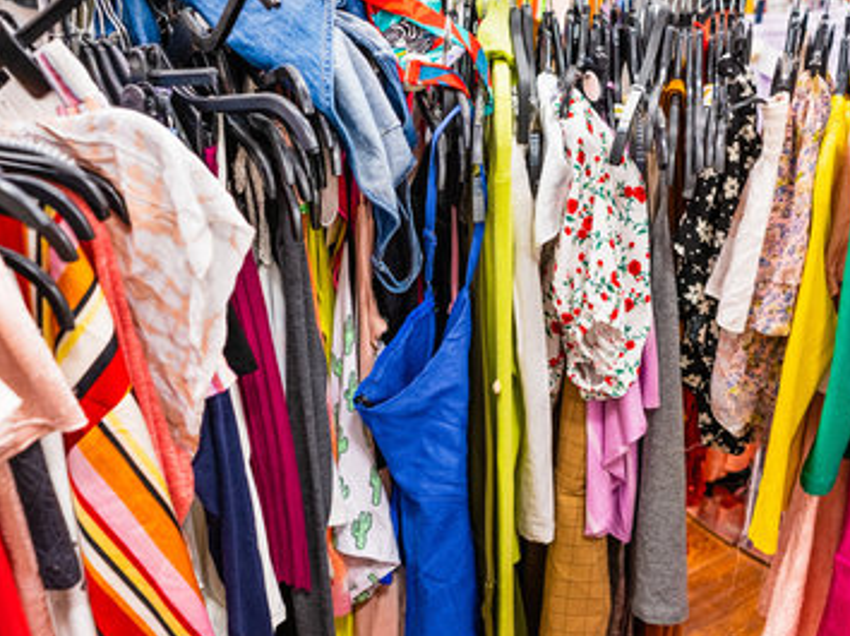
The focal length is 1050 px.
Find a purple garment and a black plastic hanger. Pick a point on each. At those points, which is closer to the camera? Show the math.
Purple garment: at (272, 438), depth ≈ 162.0 cm
Black plastic hanger: at (56, 174), depth ≈ 116.0 cm
Comparison: 116.0 < 162.0
Closer to the camera: black plastic hanger
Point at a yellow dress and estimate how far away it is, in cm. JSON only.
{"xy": [805, 337], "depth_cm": 187.0}
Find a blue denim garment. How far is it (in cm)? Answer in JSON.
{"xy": [291, 44], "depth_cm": 159.1}
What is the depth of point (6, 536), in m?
1.147
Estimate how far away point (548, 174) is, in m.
1.763
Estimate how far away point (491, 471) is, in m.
1.956
